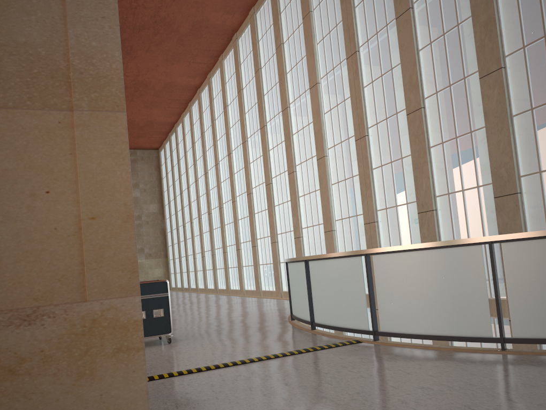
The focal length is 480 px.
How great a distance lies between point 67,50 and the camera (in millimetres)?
5333

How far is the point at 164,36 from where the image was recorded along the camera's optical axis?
32334 millimetres

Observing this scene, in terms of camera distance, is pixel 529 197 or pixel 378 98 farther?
pixel 378 98

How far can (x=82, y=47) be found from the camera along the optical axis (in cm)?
537

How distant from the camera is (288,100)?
25912 millimetres

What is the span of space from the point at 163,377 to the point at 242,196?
85.3 ft

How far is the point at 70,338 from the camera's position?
4.85 metres

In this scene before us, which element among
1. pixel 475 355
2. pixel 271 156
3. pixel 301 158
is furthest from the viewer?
pixel 271 156

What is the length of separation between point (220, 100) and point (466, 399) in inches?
1334

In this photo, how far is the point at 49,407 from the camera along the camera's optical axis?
184 inches

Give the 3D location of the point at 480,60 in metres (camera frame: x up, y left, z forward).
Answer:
(4.15, -6.00, 14.05)

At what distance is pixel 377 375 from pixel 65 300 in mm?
4110

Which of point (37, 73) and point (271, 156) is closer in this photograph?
point (37, 73)

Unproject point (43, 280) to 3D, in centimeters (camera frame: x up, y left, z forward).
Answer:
(-78, 237, 487)

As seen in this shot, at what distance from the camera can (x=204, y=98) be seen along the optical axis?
40.9 m

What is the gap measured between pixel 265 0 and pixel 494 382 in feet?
87.9

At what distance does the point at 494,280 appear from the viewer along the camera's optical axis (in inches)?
284

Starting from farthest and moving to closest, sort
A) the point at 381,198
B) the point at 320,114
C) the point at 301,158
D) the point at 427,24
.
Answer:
the point at 301,158, the point at 320,114, the point at 381,198, the point at 427,24

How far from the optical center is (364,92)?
1958cm

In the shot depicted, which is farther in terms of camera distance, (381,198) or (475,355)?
(381,198)

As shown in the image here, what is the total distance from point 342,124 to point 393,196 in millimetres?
4741

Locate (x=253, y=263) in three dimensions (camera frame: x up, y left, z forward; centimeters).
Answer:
(-390, 129, 3145)

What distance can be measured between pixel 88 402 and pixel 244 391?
211cm
